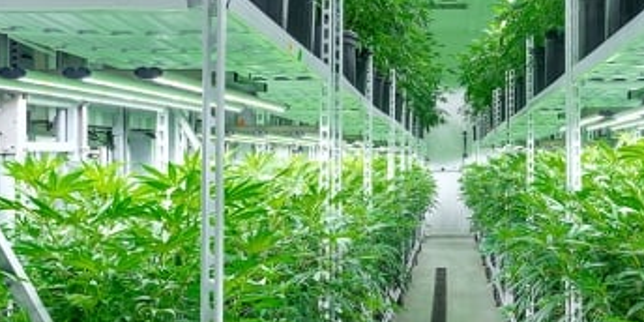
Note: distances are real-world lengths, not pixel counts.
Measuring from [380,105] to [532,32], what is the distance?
73.2 inches

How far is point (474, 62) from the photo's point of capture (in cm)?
879

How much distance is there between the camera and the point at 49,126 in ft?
11.7

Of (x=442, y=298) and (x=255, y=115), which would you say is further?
(x=442, y=298)

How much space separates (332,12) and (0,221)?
1305mm

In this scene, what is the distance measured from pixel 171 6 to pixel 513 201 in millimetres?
3051

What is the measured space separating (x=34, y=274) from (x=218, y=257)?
378 mm

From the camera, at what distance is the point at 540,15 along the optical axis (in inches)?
169

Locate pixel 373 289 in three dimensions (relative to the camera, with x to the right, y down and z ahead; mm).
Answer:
(192, 461, 2849)

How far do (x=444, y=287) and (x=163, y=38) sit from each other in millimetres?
6345

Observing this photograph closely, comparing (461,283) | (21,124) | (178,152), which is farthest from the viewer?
(461,283)

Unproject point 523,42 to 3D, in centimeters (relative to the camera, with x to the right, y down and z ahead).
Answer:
(148, -88, 562)

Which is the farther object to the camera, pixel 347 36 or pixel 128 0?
pixel 347 36

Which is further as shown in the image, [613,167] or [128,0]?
[613,167]

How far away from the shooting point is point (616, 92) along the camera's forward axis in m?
3.09

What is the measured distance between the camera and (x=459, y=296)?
23.3 feet

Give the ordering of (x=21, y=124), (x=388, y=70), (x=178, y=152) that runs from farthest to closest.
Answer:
(x=388, y=70) → (x=178, y=152) → (x=21, y=124)

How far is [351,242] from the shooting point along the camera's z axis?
2.70 m

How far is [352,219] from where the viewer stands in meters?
2.65

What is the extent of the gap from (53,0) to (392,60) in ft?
16.3

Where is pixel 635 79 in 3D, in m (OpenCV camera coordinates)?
(1.08, -0.28, 2.57)

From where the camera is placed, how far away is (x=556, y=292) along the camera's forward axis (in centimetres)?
216

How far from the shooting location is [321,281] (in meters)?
2.21
